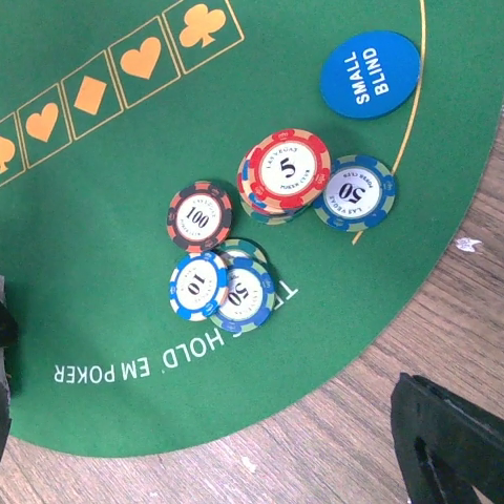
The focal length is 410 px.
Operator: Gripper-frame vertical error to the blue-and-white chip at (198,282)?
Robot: Down by 4.0 cm.
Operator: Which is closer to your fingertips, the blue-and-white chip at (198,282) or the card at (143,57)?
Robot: The blue-and-white chip.
